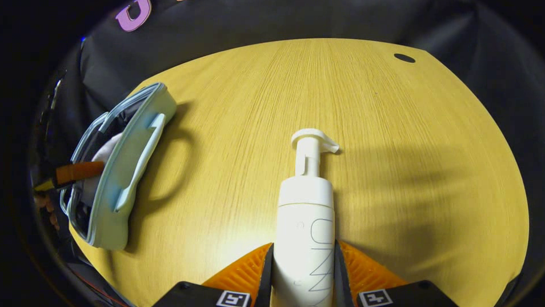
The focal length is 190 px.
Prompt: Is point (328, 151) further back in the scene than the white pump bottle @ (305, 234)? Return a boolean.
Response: True

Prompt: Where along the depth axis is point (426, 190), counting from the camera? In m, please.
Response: Maybe 0.126 metres.

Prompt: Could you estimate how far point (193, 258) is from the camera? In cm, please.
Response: 14.3 centimetres from the camera.

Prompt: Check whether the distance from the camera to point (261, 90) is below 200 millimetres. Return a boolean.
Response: False

